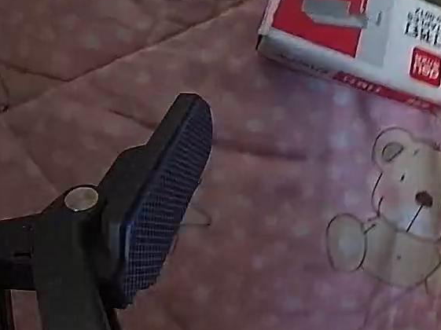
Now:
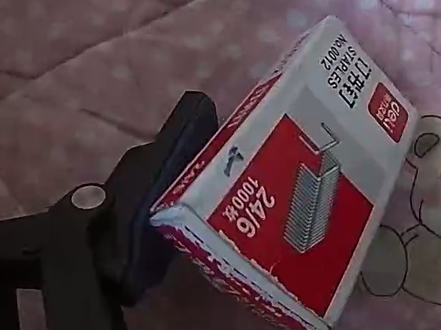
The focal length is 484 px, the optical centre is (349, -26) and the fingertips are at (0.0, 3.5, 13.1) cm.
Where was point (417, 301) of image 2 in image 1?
[373, 280]
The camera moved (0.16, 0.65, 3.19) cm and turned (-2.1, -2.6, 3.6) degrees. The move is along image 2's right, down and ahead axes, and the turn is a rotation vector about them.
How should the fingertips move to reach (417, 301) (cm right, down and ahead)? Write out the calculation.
Match in image 1: (373, 280)
Lens distortion: too large to triangulate
Depth by eye ~ 11.2 cm
Right of the camera ~ 1.9 cm
Down from the camera ~ 9.1 cm
Offset = (right, down, depth) - fingertips = (1.9, 9.1, 11.2) - (0.0, 3.5, 13.1) = (1.9, 5.6, -1.9) cm
Between the fingers? no
